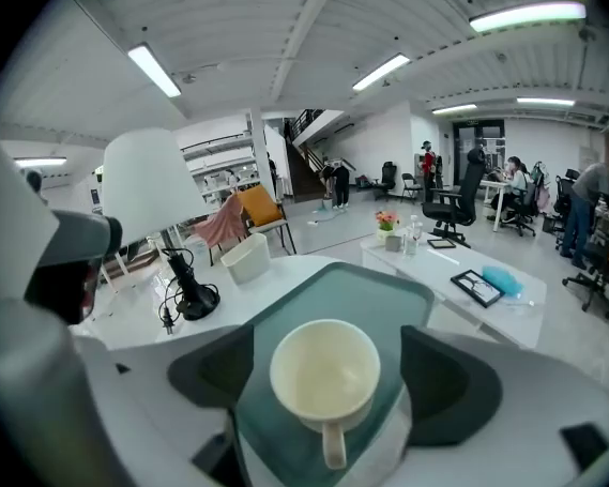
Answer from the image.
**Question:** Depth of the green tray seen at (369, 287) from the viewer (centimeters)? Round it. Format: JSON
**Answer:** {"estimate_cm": 30}

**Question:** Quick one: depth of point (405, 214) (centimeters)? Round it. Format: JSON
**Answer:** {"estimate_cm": 294}

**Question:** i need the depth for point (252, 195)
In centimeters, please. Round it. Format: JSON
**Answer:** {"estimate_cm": 188}

